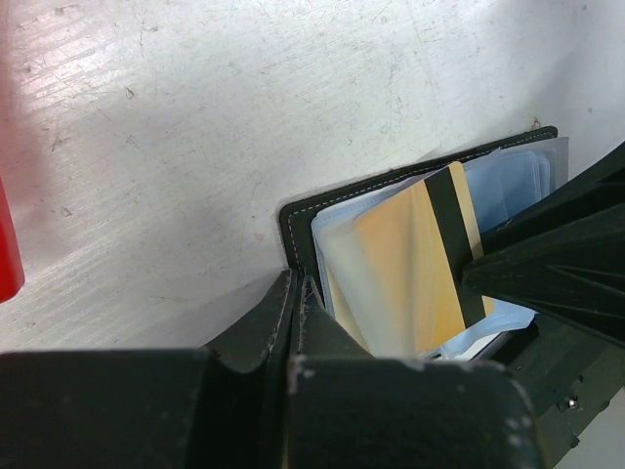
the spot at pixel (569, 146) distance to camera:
21.2 cm.
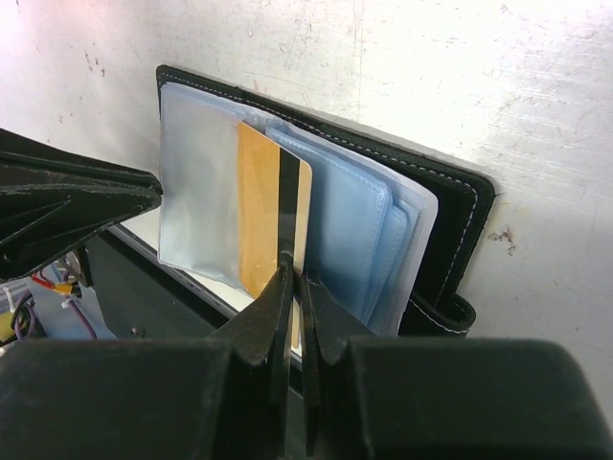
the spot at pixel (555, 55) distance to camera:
8.4 cm.
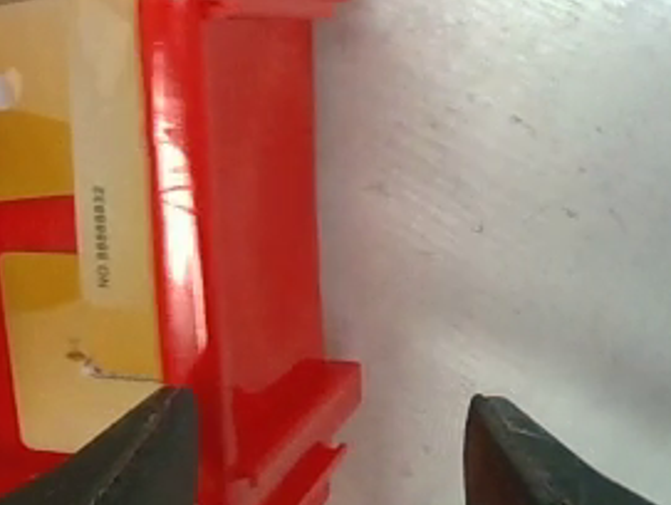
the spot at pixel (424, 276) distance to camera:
22.3 cm.
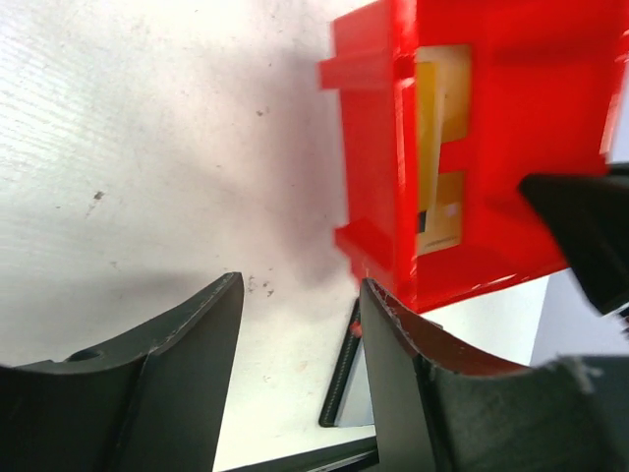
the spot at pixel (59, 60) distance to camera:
15.0 cm.
